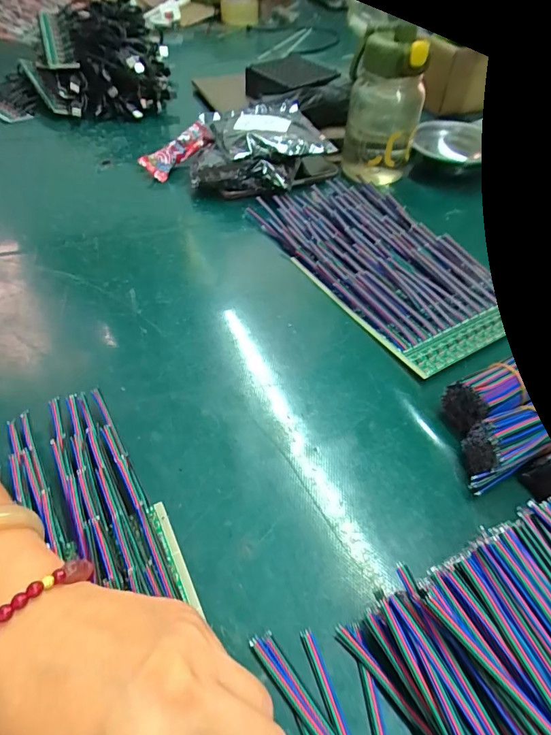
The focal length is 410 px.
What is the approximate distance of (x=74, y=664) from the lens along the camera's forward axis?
14.8 centimetres

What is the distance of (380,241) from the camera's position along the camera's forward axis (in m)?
0.45

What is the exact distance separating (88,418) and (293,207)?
32.6 centimetres

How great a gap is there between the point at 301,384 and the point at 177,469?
4.51 inches

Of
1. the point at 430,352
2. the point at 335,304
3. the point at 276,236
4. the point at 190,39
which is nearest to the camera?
the point at 430,352

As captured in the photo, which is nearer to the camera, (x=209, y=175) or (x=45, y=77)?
(x=209, y=175)

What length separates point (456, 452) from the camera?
29.5 cm

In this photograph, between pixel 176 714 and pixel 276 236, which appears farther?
pixel 276 236

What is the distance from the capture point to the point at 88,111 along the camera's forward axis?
63.5 cm

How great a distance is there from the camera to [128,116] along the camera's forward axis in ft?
2.16

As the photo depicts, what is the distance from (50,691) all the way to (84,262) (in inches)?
14.49

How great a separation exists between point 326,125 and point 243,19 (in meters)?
0.69

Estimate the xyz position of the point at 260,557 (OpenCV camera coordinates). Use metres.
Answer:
(-0.009, 0.111, 0.241)

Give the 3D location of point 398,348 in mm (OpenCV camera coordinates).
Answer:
(105, -16, 354)

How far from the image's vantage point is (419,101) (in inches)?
19.89

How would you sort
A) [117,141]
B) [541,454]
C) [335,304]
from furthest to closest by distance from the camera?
1. [117,141]
2. [335,304]
3. [541,454]

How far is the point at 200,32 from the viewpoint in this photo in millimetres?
1035

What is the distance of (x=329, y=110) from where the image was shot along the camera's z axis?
2.164 ft

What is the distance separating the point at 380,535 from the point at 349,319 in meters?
0.20

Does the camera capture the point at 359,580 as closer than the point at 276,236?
Yes

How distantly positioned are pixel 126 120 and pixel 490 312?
2.005 feet

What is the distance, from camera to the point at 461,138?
23.41 inches

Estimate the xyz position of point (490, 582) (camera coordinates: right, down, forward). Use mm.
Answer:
(105, 105, 202)
